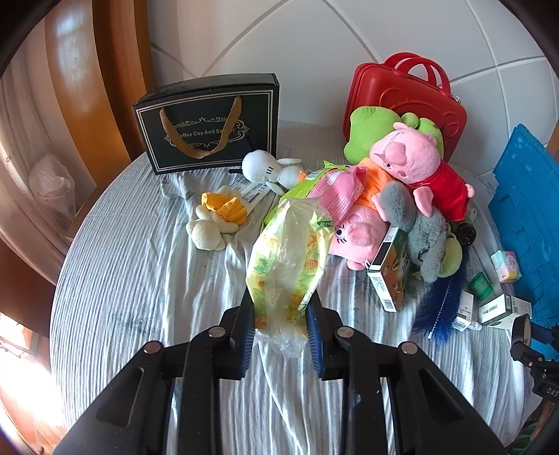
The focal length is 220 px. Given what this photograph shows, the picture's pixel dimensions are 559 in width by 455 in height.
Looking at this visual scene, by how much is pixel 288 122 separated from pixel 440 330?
63.9cm

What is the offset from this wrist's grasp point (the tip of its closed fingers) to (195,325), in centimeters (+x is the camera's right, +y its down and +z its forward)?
(-11.0, 8.1, 12.0)

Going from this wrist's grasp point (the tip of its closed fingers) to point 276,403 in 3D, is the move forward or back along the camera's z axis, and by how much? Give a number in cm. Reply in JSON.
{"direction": "forward", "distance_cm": 7.1}

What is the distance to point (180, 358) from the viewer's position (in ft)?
0.218

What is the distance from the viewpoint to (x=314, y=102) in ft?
1.731

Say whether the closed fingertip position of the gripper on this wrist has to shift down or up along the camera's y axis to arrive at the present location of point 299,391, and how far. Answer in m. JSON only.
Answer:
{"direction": "down", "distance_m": 0.152}

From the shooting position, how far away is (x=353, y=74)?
437mm

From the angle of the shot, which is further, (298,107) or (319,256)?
(298,107)

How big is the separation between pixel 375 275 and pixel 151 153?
46.9cm

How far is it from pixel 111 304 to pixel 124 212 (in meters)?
0.199

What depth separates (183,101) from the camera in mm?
298

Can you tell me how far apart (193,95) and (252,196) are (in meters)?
0.217

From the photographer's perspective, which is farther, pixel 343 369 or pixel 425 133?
pixel 425 133

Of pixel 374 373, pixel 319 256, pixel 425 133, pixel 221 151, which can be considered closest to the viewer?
pixel 374 373

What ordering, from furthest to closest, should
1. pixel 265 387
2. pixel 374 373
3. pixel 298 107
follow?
pixel 298 107, pixel 265 387, pixel 374 373

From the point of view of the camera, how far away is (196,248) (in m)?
0.318

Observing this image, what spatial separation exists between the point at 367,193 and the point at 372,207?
24 mm

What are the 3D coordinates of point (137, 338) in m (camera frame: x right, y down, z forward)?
(-0.202, 0.145, 0.232)

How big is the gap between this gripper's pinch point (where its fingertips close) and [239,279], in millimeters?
172

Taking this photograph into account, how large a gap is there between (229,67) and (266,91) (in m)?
0.297

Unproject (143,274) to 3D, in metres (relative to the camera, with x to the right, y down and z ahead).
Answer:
(-0.217, 0.059, 0.290)

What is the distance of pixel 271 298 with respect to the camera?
0.108 metres

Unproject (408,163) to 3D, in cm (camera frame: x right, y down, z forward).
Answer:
(18.5, -10.4, 25.4)

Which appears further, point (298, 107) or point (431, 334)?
point (298, 107)

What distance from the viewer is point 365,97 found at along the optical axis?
14.01 inches

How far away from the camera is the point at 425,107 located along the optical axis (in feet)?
1.056

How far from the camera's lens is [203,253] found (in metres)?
0.316
